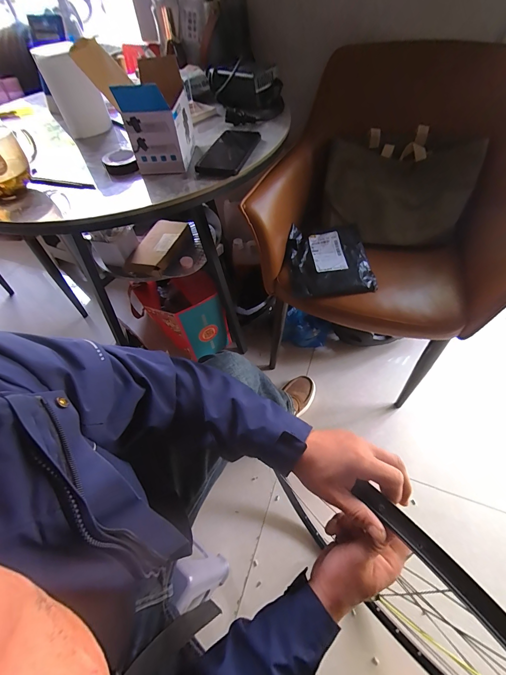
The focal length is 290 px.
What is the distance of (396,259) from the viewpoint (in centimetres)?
72.8

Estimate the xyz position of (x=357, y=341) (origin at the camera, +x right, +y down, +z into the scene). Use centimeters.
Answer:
(36.9, 1.5, 101.9)

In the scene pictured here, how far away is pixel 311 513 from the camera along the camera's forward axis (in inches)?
29.98

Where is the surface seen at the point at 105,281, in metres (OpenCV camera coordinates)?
(-0.423, -0.162, 0.833)

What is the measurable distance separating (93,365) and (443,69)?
904 mm

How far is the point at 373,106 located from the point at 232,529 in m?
1.138

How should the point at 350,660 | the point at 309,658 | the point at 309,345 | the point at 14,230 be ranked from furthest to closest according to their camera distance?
the point at 309,345 > the point at 350,660 > the point at 14,230 > the point at 309,658

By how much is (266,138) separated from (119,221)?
0.338 m

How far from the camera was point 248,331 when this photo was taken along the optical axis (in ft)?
3.600

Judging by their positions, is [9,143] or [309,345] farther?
[309,345]

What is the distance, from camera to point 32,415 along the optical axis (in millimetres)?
205

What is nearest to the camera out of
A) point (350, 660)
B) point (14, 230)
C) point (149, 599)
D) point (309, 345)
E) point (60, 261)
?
point (149, 599)

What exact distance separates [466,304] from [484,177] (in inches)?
11.74

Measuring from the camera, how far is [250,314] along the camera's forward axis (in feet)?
3.451

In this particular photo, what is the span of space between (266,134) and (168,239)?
0.369 m

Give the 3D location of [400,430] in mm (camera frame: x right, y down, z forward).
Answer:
(463, 293, 911)

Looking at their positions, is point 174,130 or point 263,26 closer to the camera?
point 174,130

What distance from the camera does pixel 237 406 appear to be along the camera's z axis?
0.390 meters

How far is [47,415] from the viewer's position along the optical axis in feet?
0.730

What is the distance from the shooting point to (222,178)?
479 mm

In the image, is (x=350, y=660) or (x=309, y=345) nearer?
(x=350, y=660)

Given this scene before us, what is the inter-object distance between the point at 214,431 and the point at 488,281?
2.007 feet

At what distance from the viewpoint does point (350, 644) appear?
65.6 centimetres
